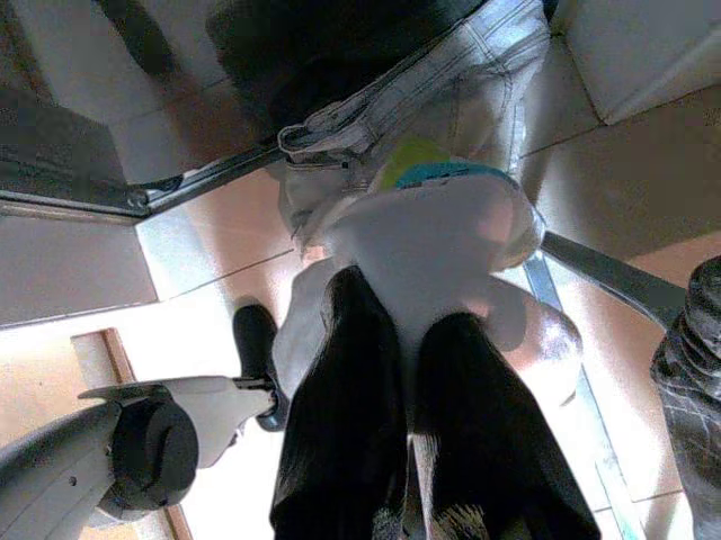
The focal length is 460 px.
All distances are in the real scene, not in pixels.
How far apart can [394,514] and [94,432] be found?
0.328m

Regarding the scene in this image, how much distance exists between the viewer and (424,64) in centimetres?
57.7

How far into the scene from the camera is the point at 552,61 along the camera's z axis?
1.903 feet

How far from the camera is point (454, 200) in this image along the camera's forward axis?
107 mm

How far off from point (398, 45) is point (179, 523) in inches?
30.54

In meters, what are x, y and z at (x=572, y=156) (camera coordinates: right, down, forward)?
(0.274, -0.139, 0.586)

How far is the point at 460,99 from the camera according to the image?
51.5cm

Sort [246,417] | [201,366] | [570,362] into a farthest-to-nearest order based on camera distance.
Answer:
[201,366] > [246,417] > [570,362]

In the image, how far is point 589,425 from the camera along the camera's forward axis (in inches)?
24.40

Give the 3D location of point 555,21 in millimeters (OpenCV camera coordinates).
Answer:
(238, -296, 552)

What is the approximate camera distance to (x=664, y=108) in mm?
561

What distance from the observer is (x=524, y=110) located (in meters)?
0.583

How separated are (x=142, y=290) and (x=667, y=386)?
661mm

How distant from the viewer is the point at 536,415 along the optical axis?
64mm

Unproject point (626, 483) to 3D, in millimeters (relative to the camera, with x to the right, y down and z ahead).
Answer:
(361, 297, 616)

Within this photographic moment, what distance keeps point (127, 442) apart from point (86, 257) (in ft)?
1.208

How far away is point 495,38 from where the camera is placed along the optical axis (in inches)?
22.17

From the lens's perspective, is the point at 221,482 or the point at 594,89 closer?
the point at 594,89

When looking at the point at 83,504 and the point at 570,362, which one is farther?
the point at 83,504

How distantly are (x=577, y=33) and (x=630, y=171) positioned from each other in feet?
0.596

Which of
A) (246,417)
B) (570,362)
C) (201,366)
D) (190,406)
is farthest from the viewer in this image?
(201,366)

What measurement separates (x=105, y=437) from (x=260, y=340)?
1.091ft

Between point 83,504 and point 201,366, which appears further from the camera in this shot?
point 201,366
